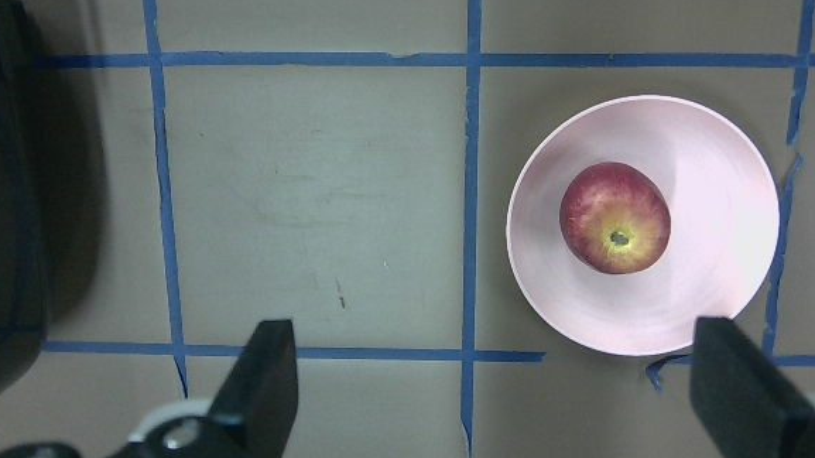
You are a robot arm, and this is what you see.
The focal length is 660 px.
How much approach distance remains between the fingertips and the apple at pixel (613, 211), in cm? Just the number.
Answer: 27.4
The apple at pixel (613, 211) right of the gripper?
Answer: yes
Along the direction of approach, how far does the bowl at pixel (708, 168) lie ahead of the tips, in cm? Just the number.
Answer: 33.8
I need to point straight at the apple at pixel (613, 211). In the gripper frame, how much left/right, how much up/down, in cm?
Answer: 9.3 right, 4.3 down
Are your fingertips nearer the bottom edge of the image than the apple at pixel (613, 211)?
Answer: yes
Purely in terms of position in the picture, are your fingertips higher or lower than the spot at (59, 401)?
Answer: higher
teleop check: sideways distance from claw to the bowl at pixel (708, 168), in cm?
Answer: 17.7 right
